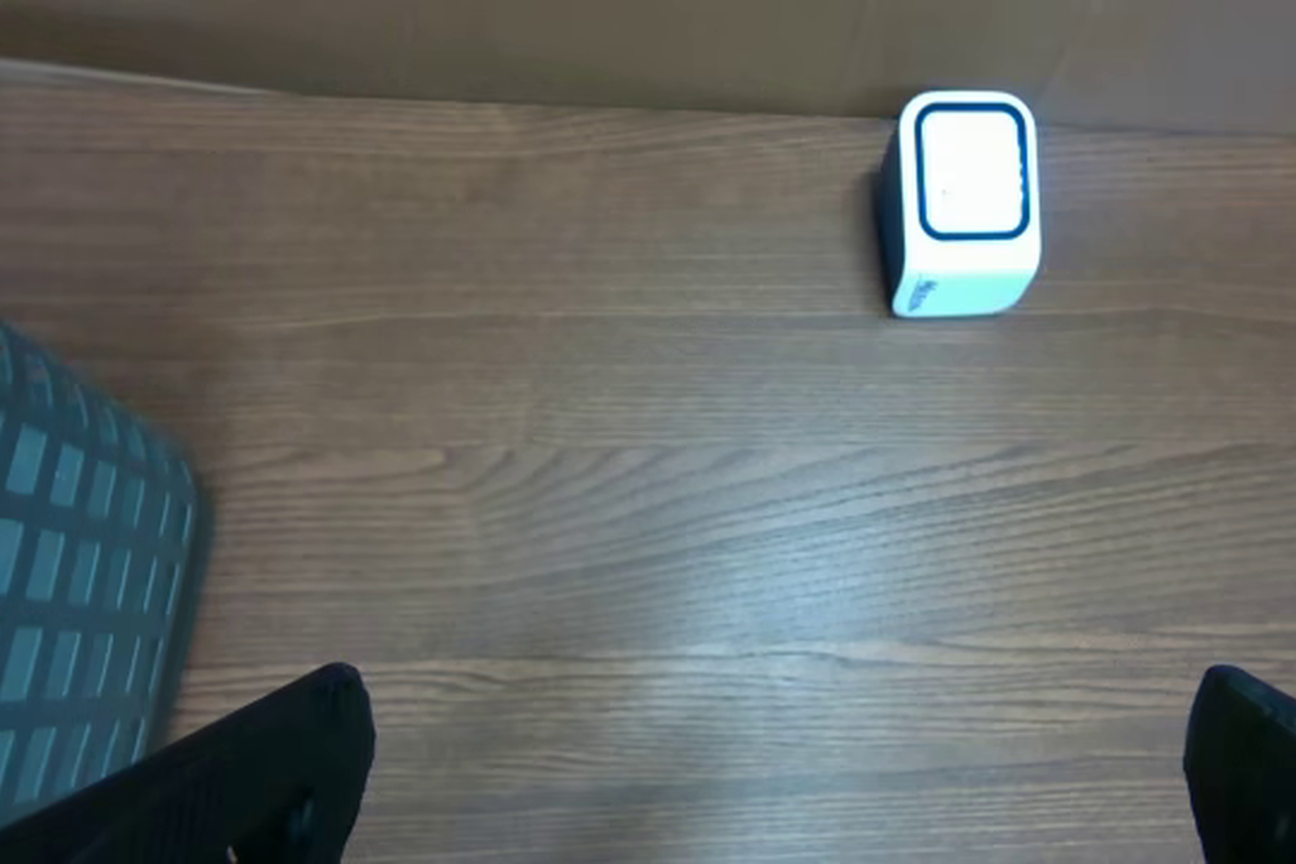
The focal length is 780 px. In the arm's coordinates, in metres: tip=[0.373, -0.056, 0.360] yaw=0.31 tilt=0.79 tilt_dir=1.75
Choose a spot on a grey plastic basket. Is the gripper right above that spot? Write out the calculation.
Grey plastic basket: pixel (99, 495)
Where the gripper would land: (676, 699)
Gap right in the image ≈ -0.252 m
Gap up in the image ≈ 0.080 m
Image right, in the arm's axes = (cos(yaw), sin(yaw)) = (cos(0.31), sin(0.31)) = (0.952, 0.305)
Image up, in the arm's axes = (-sin(yaw), cos(yaw)) = (-0.305, 0.952)
Move = gap right * image right + gap up * image up = -0.252 * (0.952, 0.305) + 0.080 * (-0.305, 0.952) = (-0.264, -0.001) m
Target = tip + move = (0.373, -0.056) + (-0.264, -0.001) = (0.109, -0.057) m
Length of the move = sqrt((-0.264)^2 + (-0.001)^2) = 0.264 m
Lined up (within 0.02 m)? 0.264 >= 0.02, so no
